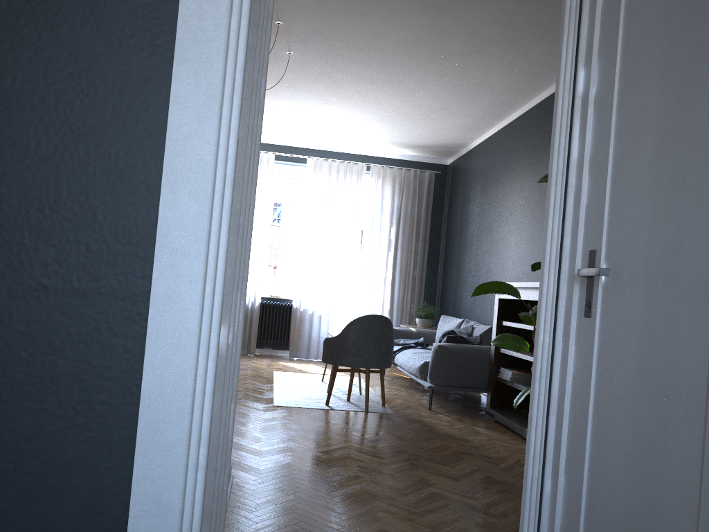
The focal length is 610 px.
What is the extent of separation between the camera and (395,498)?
9.77 feet

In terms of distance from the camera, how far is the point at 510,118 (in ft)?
21.6

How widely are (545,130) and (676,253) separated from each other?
4.46 metres

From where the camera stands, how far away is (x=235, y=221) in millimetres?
1875

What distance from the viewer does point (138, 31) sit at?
964 millimetres

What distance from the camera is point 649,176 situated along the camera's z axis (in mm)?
1653

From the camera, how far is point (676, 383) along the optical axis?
57.8 inches

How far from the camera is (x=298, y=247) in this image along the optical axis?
848cm

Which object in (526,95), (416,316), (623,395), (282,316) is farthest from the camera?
(282,316)

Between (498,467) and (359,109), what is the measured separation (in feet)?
14.4

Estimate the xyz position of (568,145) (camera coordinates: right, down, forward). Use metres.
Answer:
(0.71, -0.43, 2.03)

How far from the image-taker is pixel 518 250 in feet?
19.8

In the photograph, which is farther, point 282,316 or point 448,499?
point 282,316

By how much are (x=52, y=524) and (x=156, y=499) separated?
0.17m

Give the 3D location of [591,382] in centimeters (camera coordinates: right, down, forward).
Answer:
(71, 32, 183)

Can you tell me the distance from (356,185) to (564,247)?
262 inches

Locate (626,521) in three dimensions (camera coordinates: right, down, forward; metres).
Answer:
(0.71, 0.65, 1.61)

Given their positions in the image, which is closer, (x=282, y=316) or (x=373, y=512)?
(x=373, y=512)

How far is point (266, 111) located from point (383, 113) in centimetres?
142

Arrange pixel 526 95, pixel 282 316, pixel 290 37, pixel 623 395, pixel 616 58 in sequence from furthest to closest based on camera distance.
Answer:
pixel 282 316 > pixel 526 95 > pixel 290 37 > pixel 616 58 > pixel 623 395

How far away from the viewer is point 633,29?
180 cm

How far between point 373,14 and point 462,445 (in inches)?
123

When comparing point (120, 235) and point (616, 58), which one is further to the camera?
point (616, 58)
